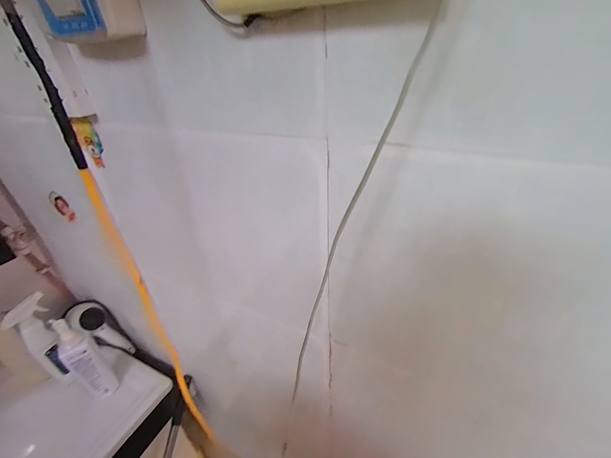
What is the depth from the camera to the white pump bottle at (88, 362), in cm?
62.7
